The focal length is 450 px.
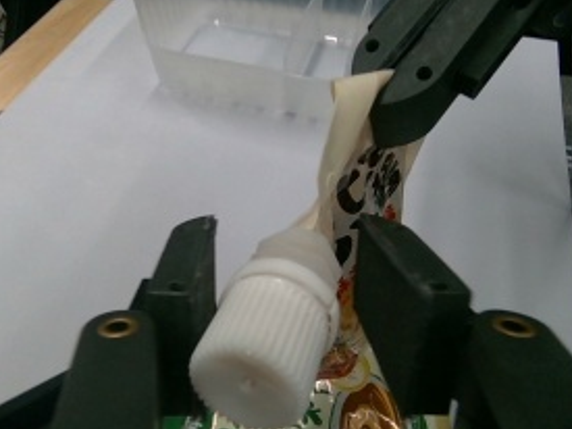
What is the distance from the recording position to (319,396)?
0.252m

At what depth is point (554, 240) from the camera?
34.3 cm

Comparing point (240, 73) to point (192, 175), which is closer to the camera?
point (192, 175)

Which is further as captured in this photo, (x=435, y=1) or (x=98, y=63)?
(x=98, y=63)

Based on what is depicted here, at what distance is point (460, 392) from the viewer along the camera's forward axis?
0.076 metres

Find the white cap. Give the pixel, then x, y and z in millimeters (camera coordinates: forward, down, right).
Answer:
(271, 332), at (73, 19, -3)

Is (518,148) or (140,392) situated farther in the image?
(518,148)

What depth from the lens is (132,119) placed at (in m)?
0.401

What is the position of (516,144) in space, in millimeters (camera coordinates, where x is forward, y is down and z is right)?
(403, -59, 193)

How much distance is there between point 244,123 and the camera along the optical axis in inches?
15.90

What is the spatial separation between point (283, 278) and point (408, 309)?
2.2cm

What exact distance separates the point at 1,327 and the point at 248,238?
0.176m

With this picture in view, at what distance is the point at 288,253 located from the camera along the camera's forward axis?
89mm

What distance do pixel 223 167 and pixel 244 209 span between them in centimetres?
4.7

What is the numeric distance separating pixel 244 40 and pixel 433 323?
463 mm

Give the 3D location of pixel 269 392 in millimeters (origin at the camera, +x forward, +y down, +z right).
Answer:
(74, 29, -3)

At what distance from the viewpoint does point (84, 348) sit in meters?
0.062

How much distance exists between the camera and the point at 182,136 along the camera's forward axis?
392 mm
